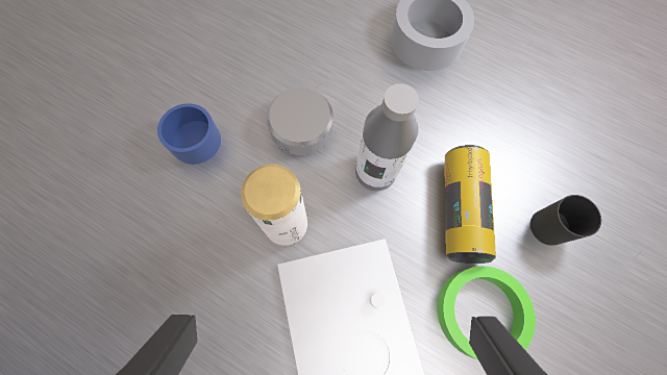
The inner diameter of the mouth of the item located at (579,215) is 5 centimetres.
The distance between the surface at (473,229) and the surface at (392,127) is 16 centimetres.
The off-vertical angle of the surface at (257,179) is 90°.
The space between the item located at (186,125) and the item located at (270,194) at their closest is 11 centimetres.
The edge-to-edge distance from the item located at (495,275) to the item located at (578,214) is 7 centimetres.
